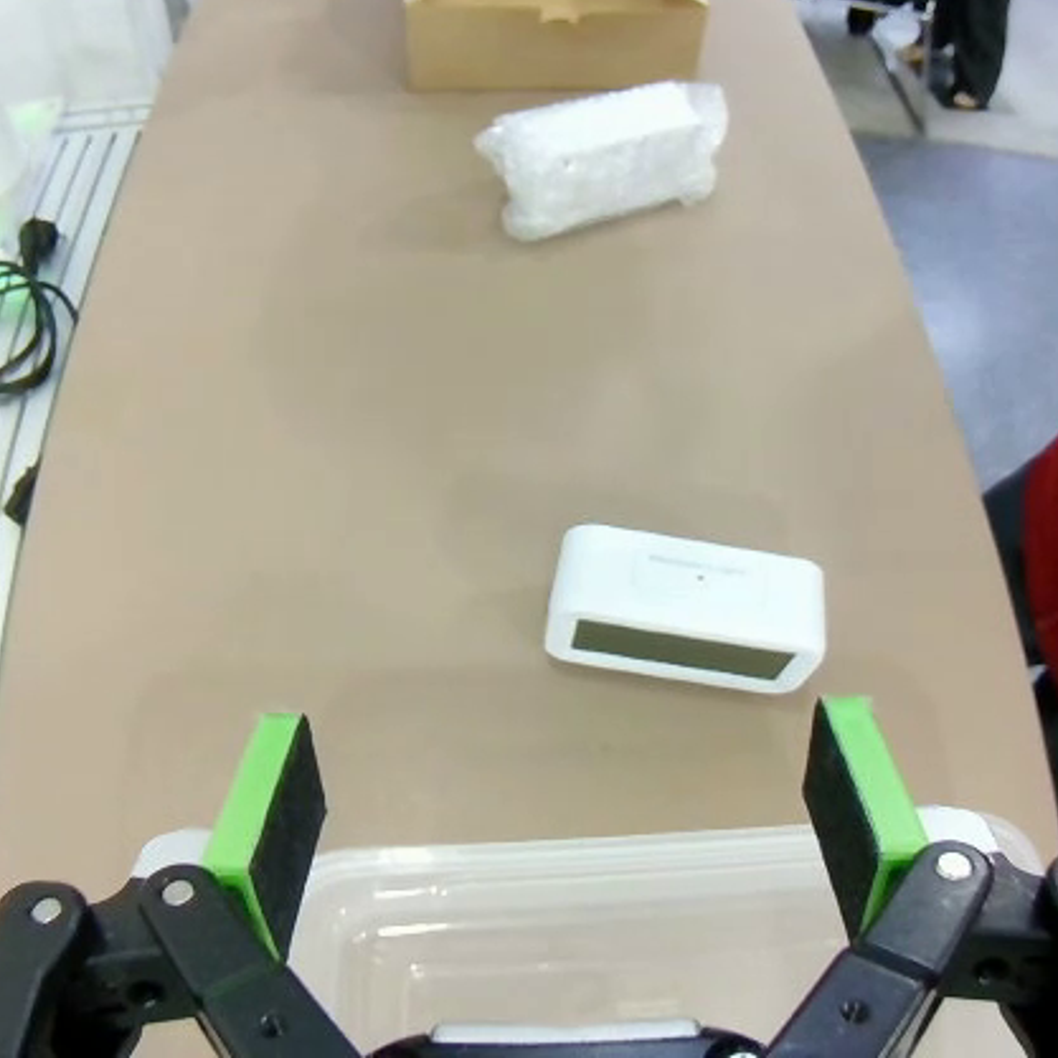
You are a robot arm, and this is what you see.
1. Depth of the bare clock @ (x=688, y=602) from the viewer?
43.0 cm
